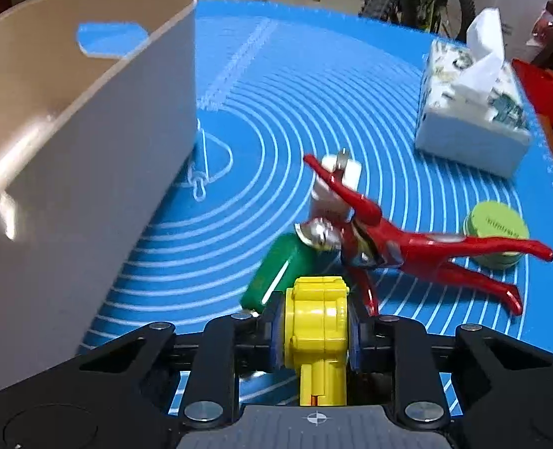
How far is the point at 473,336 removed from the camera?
8.1 cm

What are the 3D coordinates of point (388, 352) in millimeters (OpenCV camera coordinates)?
(29, 33, 90)

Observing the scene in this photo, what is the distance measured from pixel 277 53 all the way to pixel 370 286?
0.953ft

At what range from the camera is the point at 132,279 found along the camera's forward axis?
0.22 m

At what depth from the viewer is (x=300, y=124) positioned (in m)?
0.31

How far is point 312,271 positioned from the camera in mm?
204

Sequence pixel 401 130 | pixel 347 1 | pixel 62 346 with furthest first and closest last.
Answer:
pixel 347 1, pixel 401 130, pixel 62 346

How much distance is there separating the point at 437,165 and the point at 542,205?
0.10 metres

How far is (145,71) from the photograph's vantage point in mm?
165

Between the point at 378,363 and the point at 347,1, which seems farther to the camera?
the point at 347,1

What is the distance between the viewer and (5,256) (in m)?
0.11

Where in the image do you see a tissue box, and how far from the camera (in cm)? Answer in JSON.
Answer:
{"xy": [475, 116], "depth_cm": 24.8}

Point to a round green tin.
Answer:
[497, 229]

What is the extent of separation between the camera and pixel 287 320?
0.12 meters

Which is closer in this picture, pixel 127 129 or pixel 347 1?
pixel 127 129

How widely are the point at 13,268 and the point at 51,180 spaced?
0.04 metres

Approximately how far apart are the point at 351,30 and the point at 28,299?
464 mm

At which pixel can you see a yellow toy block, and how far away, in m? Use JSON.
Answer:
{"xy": [317, 316], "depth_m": 0.118}

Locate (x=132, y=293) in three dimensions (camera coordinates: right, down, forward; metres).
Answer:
(-0.087, 0.041, 0.212)

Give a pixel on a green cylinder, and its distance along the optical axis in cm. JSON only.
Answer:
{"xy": [277, 274], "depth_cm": 19.3}

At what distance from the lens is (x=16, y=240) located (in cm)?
11.3

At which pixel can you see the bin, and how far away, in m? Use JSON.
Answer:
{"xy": [44, 176], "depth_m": 0.120}
